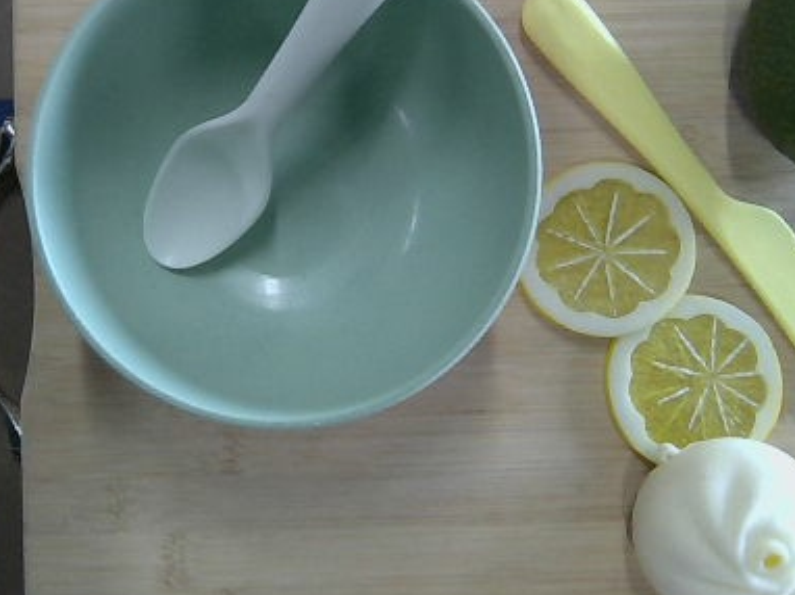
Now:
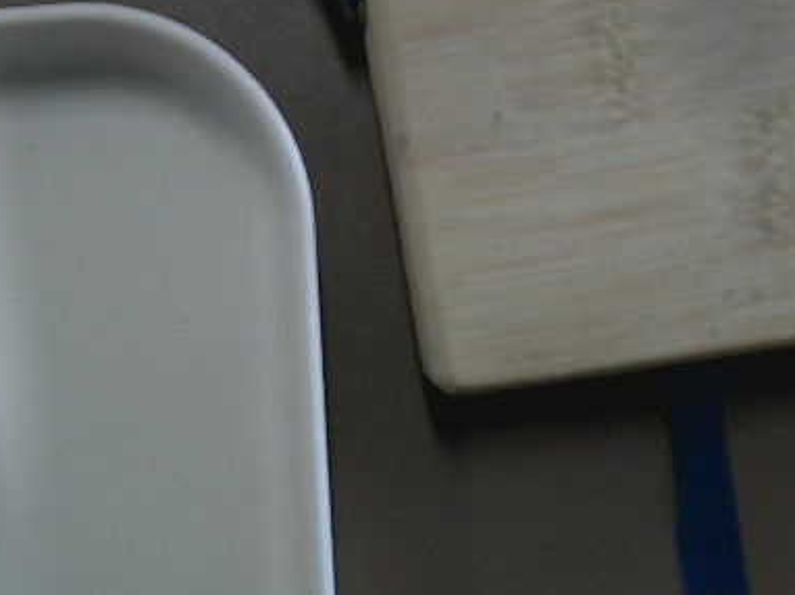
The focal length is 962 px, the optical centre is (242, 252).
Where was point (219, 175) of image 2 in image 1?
out of view
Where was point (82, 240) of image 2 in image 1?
out of view
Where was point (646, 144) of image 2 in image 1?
[124, 542]
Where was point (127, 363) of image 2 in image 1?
out of view
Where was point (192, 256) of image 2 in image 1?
out of view
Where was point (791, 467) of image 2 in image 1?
out of view
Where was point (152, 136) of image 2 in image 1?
out of view
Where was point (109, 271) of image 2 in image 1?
out of view
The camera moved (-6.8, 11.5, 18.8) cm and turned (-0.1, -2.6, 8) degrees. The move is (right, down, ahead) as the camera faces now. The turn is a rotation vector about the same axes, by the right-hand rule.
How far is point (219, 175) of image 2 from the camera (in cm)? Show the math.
In image 1: out of view, so can't triangulate
Depth by eye ~ 15.4 cm
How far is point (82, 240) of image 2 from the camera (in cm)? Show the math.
In image 1: out of view, so can't triangulate
Depth by eye ~ 15.5 cm
